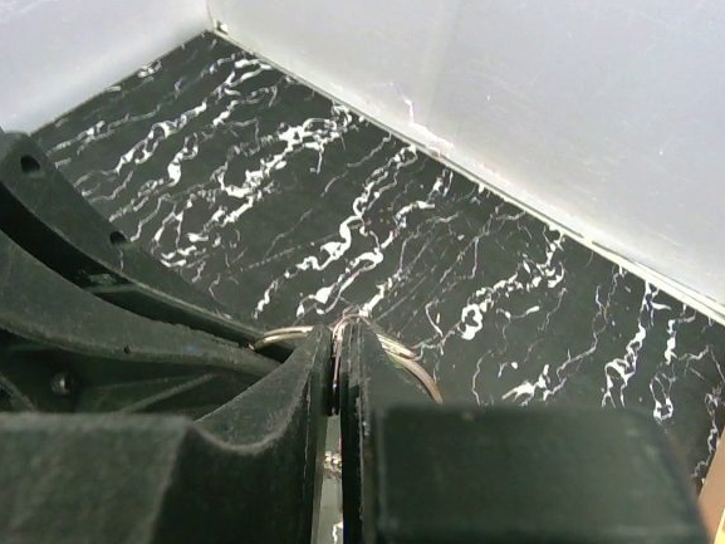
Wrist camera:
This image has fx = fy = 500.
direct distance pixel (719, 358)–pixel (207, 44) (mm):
778
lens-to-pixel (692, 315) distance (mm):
553
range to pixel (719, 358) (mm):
526
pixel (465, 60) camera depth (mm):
570
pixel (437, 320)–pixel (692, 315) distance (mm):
298
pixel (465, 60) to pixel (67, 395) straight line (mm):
546
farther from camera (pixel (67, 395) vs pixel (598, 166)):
pixel (598, 166)
